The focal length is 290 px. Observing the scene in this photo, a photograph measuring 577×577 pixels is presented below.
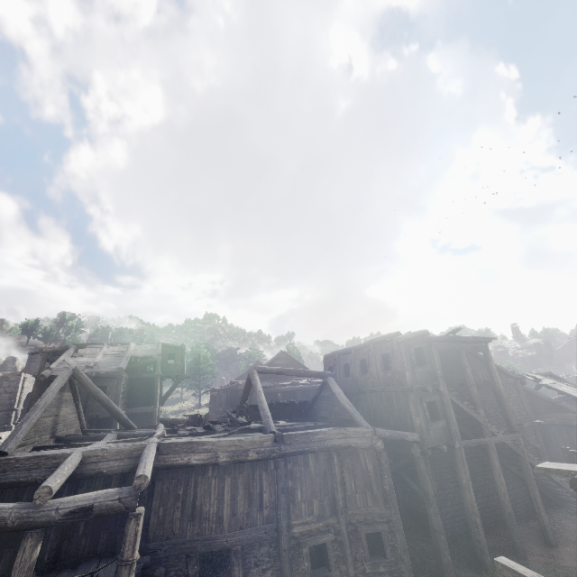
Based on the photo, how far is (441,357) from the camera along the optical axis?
19359mm

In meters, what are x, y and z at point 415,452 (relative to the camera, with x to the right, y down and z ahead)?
(5.95, 7.69, 13.55)

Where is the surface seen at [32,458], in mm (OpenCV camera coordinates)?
(-8203, 5435, 9227)

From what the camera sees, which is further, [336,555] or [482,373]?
[482,373]

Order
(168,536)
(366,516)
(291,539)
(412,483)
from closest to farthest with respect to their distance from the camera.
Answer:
(168,536), (291,539), (366,516), (412,483)

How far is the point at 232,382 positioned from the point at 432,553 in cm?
2387

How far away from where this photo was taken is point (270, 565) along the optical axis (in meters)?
10.1

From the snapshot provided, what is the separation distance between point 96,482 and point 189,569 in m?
4.12

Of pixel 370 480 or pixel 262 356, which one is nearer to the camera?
pixel 370 480

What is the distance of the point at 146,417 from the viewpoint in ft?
84.9

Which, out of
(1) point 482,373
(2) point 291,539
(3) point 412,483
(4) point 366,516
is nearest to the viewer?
(2) point 291,539

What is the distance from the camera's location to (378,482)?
12352 mm

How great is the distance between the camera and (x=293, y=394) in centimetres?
3080

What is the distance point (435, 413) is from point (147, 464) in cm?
1393

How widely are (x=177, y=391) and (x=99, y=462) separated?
2394 inches

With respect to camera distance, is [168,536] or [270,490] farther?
[270,490]

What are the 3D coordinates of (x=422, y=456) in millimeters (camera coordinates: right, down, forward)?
(6250, 7850, 13469)

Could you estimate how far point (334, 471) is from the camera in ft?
39.0

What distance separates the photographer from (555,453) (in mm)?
21125

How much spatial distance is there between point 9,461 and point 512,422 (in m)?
23.1

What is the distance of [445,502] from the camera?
617 inches

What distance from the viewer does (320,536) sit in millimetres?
10852

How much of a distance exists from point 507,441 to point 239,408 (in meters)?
15.0
